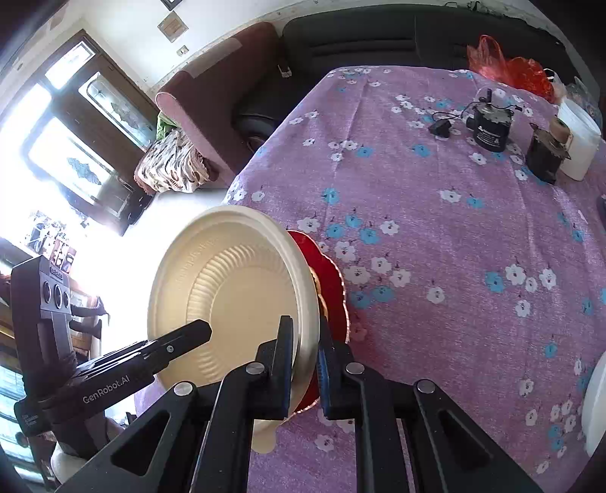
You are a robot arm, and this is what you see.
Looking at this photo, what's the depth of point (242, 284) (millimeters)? 172 mm from the camera.
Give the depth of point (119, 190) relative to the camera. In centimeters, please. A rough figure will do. 219 cm.
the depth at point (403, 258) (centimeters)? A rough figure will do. Point (403, 258) sits about 22 cm away.
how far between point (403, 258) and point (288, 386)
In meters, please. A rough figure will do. It comes to 0.19 m.
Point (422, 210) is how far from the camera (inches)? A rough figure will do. I'd say 9 in.
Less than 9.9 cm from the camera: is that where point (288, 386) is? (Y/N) Y
